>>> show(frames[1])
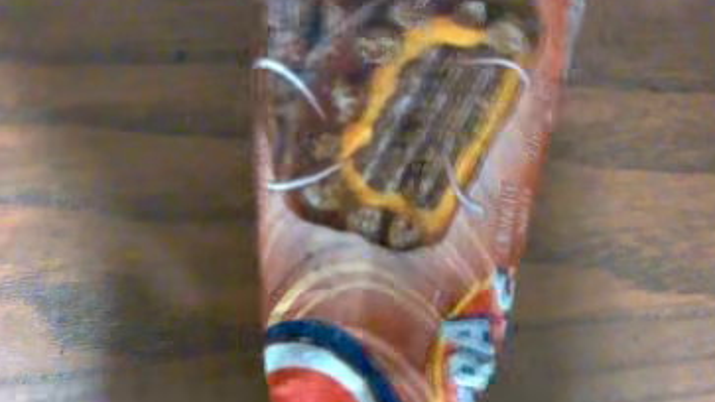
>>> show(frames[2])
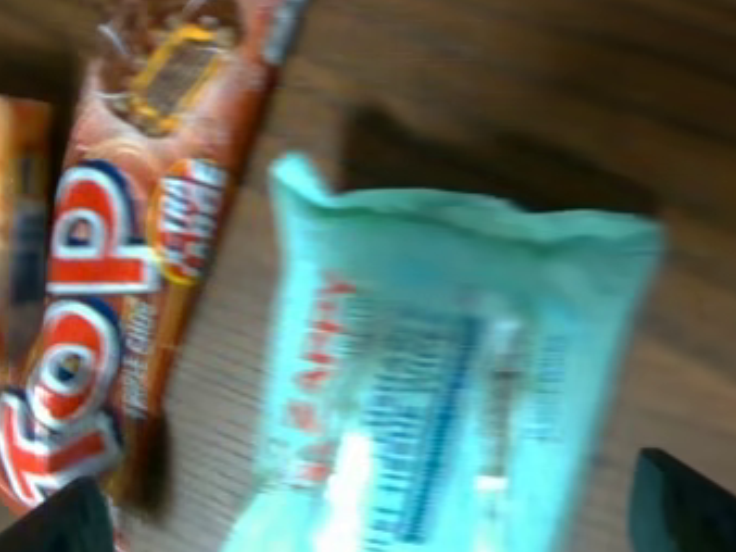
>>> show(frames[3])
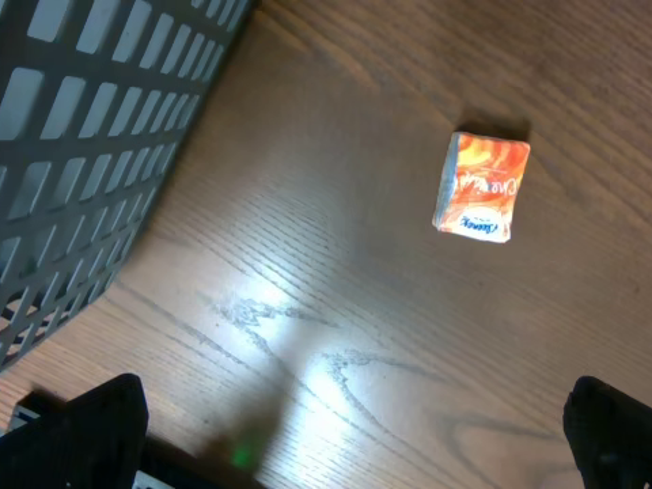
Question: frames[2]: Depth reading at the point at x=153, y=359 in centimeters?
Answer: 18.2

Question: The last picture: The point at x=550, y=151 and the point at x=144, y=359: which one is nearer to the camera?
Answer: point at x=550, y=151

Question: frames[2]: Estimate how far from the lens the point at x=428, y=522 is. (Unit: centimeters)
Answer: 14.2

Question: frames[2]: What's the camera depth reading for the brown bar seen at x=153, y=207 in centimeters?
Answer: 16.7

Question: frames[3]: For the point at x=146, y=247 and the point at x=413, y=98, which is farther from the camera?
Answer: point at x=146, y=247

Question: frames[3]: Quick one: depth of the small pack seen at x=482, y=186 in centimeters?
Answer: 31.2

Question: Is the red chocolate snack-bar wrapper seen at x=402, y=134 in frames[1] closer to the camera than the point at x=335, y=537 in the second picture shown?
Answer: Yep

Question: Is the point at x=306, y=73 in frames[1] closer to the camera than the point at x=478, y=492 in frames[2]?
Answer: Yep

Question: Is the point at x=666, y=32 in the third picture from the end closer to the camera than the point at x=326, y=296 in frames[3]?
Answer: Yep

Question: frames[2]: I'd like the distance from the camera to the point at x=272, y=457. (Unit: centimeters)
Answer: 14.6

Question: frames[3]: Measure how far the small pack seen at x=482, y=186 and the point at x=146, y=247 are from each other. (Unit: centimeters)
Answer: 28.0

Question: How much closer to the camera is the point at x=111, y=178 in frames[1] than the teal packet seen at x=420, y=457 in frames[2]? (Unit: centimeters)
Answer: 3.8

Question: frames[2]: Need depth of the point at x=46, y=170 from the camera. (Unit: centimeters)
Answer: 18.4

